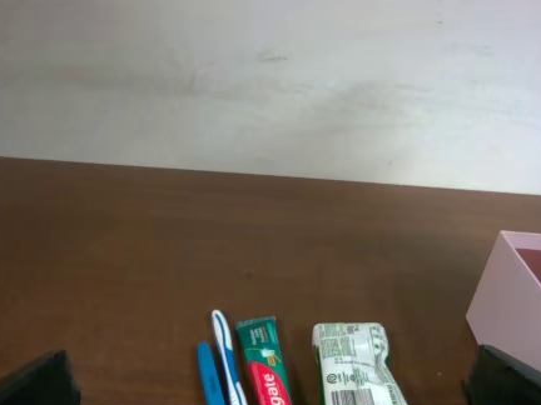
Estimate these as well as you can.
so is the toothpaste tube at pixel (256,330) left of the tool tip or what yes
tcp to the toothpaste tube at pixel (256,330) along the approach axis, how far
Use metres. A rough figure will do. Reply in plain English. Depth-wise, along the approach, the toothpaste tube at pixel (256,330) lies in front of the fingers by 0.19 m.
